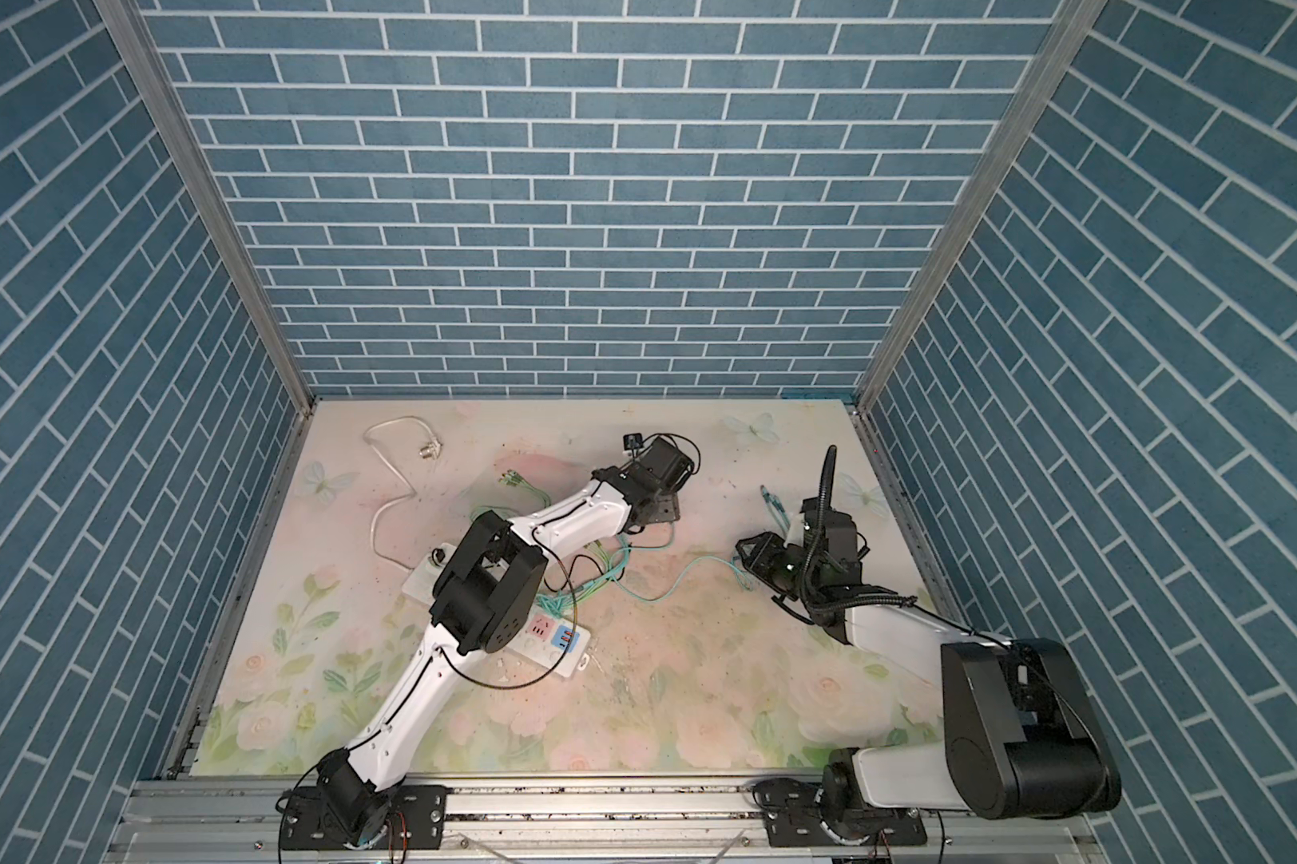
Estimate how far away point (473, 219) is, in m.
0.970
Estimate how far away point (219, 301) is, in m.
0.986
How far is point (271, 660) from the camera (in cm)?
89.1
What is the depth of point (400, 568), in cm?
97.4
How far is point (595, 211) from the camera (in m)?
0.961
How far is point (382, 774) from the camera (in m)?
0.640
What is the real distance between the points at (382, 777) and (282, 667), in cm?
33.4
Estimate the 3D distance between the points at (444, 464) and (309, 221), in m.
0.476
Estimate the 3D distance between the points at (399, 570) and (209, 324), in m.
0.502
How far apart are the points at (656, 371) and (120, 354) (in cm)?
89.8
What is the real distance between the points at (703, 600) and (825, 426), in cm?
51.2
